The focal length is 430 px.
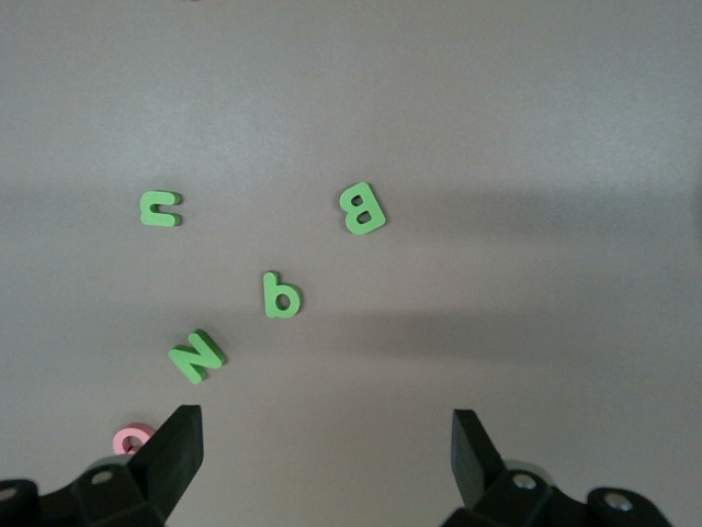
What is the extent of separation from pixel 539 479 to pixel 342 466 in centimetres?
25.2

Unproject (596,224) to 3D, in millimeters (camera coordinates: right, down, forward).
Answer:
(162, -29, 283)

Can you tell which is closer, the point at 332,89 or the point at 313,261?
the point at 332,89

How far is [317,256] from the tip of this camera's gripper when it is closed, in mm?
149

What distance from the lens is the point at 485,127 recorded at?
0.273m

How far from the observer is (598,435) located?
0.316 m

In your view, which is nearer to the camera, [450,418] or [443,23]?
[443,23]

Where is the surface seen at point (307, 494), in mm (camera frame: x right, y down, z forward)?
(-37, 180, 337)

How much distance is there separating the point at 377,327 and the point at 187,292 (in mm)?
139

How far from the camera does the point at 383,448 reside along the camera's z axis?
325mm

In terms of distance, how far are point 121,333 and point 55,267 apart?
66 mm

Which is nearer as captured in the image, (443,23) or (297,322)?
(443,23)

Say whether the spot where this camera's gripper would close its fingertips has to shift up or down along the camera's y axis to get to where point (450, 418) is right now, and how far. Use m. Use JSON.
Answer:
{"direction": "down", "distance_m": 0.050}

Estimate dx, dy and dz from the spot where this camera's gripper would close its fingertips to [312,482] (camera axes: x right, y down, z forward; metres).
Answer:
(-0.023, 0.107, 0.170)

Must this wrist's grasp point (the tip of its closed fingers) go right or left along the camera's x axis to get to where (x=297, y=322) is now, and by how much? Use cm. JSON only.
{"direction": "left", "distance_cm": 3.0}

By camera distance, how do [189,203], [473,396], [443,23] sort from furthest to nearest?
[473,396] > [189,203] > [443,23]

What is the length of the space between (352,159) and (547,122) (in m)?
0.127

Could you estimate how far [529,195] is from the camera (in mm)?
281

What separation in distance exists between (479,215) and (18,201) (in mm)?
320

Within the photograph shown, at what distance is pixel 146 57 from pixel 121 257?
5.32 inches

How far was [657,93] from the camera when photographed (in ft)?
0.867

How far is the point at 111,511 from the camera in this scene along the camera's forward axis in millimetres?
89

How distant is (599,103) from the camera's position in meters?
0.267

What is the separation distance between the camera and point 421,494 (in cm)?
33.3

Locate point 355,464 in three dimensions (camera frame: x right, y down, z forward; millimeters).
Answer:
(1, 153, 329)

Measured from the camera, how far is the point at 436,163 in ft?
0.914

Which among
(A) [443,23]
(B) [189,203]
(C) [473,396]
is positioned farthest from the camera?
(C) [473,396]
